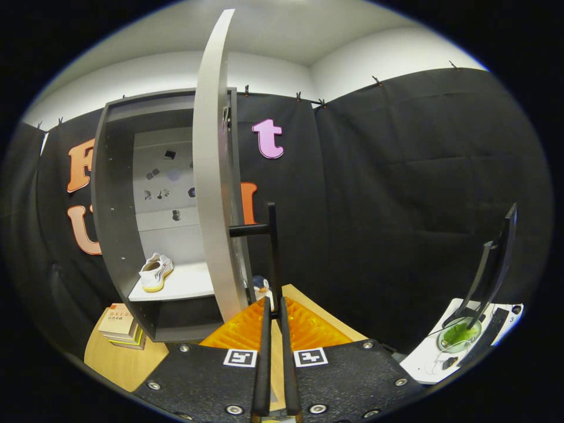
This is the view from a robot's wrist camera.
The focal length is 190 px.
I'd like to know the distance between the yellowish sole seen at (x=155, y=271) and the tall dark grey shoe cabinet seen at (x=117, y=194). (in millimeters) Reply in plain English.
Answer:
Estimated: 286 millimetres.
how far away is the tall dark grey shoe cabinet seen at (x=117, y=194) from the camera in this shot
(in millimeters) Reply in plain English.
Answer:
It's 412 millimetres away.
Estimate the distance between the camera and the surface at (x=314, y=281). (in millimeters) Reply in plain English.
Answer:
It's 1175 millimetres away.
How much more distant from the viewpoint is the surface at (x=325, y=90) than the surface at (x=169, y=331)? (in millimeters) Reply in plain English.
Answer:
That's about 758 millimetres.
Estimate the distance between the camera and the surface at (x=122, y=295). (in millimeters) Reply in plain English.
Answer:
306 millimetres from the camera.
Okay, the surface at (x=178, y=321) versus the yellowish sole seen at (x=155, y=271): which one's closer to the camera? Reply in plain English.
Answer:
Going with the yellowish sole seen at (x=155, y=271).
